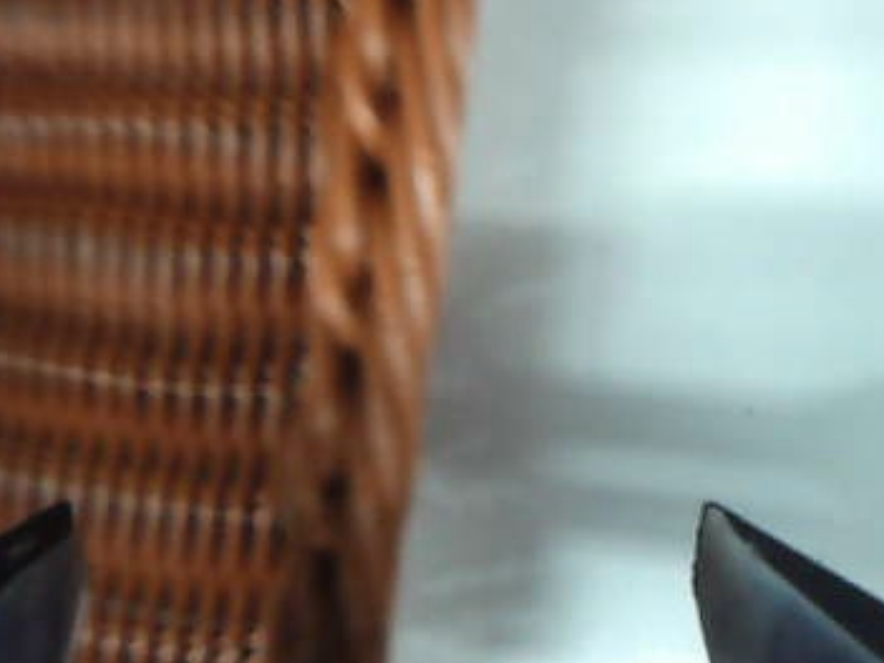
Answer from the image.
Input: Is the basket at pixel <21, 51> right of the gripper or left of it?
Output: Left for the basket at pixel <21, 51>.
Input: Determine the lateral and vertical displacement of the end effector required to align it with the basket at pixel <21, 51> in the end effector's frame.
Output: It's 7.0 cm left and 4.1 cm up.
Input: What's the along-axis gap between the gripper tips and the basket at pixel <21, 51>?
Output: That'd be 11.3 cm.
